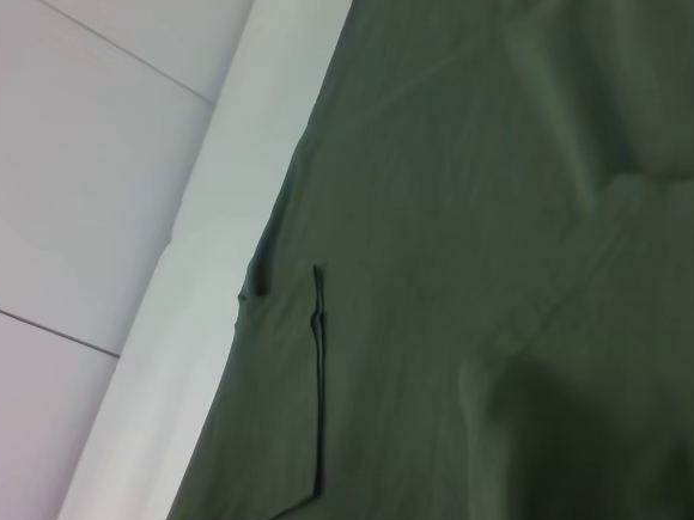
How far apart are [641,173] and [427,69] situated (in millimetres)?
249

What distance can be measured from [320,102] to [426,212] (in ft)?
0.904

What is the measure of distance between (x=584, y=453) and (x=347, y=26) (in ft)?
1.762

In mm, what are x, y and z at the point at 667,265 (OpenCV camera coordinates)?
(123, 2, 281)

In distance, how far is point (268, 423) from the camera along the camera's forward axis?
49.8cm

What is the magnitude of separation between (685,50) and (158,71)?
816 mm

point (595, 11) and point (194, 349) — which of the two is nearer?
point (595, 11)

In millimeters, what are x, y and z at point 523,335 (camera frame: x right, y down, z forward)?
(81, 35, 335)

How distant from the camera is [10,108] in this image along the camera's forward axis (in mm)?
887

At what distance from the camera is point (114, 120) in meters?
0.962

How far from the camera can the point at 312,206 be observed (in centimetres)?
59.7

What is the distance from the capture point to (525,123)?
15.81 inches

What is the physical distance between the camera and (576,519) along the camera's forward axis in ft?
0.878

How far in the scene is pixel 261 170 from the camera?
0.760m

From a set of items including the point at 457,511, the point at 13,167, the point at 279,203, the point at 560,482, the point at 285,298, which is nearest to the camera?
the point at 560,482

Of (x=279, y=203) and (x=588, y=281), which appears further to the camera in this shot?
(x=279, y=203)

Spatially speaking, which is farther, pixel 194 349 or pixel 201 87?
pixel 201 87

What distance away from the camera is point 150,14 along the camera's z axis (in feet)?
3.323

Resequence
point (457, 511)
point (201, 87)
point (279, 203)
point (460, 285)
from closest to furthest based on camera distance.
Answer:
point (457, 511), point (460, 285), point (279, 203), point (201, 87)

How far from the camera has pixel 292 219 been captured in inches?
24.39

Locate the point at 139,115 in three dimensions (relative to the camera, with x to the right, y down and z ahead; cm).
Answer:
(-27.9, -19.5, 98.4)

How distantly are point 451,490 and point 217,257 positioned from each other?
476 mm

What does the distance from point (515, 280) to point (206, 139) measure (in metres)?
0.728
